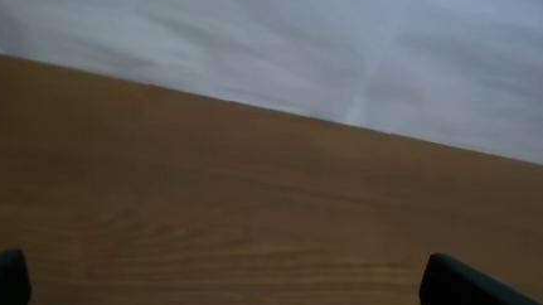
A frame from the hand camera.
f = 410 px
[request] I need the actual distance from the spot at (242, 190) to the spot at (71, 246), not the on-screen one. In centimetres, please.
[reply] around 21.2cm
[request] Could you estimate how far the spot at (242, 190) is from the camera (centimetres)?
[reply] around 51.8cm
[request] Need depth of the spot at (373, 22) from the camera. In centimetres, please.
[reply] around 59.0cm
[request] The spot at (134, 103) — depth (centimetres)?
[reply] around 58.0cm
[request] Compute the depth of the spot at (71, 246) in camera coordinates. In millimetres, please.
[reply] around 386mm
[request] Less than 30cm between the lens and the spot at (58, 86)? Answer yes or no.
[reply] no
